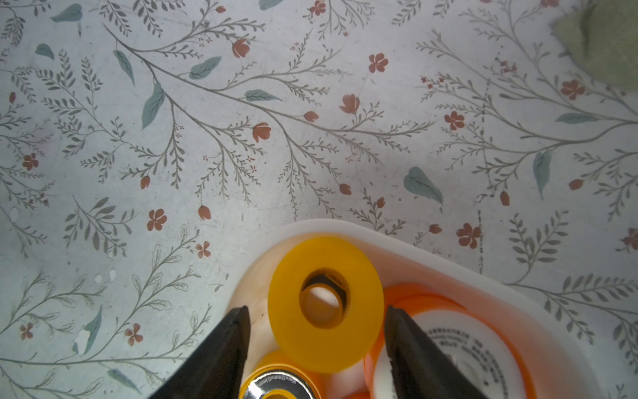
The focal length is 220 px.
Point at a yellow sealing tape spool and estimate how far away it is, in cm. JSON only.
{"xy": [333, 261], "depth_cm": 11.8}
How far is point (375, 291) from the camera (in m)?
0.113
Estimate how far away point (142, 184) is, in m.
0.185
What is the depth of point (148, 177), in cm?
18.5
